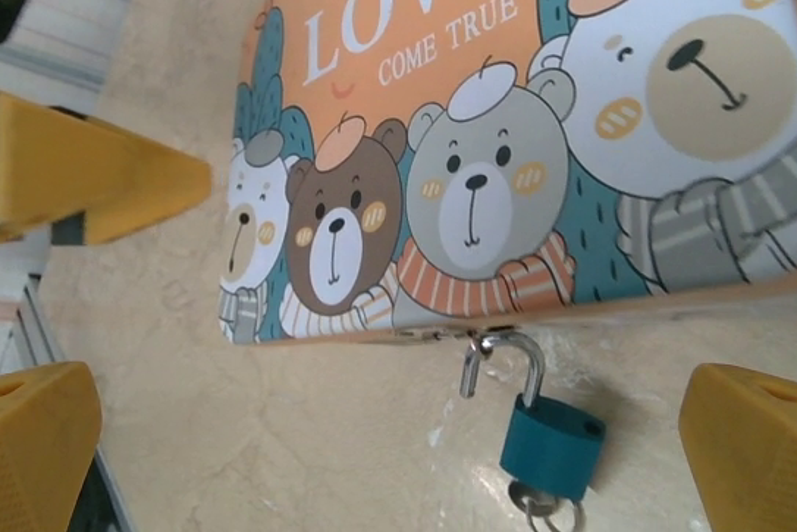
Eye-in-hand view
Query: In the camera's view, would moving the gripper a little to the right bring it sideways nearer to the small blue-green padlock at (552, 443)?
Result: yes
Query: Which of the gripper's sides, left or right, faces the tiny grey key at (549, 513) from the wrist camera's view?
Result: right
